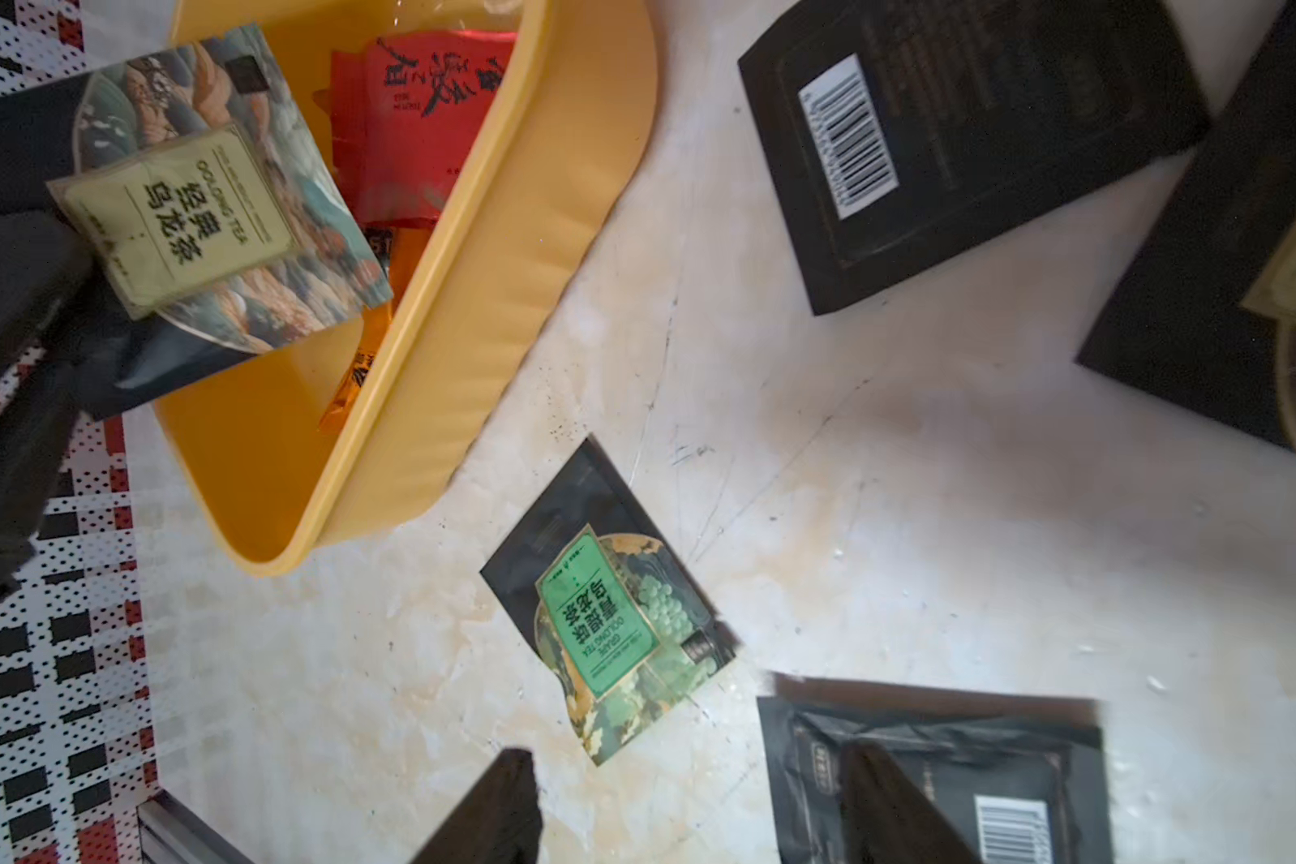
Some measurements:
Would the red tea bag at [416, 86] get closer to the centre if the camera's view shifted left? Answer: yes
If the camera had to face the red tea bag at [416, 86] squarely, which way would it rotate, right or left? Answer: left
